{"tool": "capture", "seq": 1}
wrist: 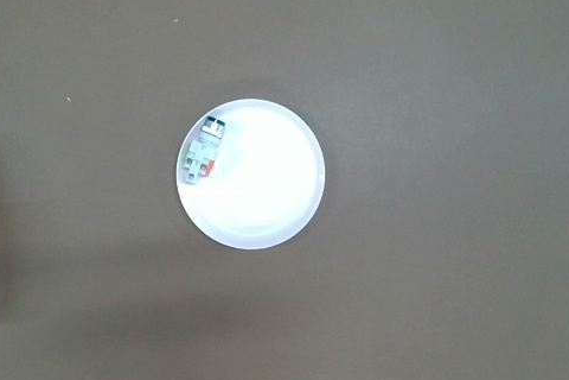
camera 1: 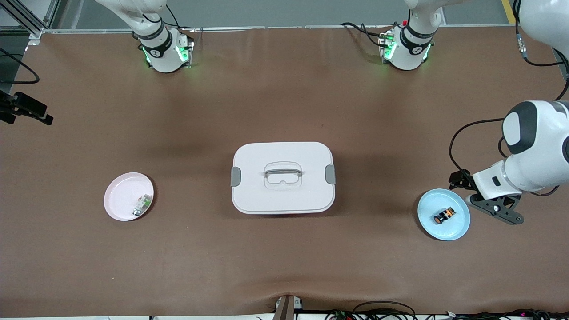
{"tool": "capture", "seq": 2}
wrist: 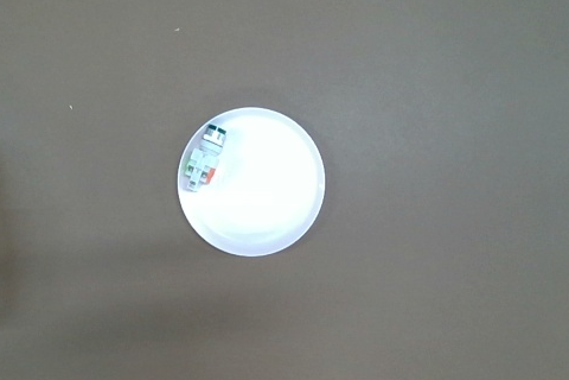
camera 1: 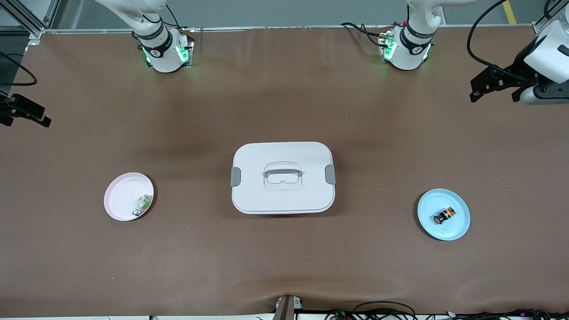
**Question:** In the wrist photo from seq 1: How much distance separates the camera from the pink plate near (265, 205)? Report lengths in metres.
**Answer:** 0.59 m

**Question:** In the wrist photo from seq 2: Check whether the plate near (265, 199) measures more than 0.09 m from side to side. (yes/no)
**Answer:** yes

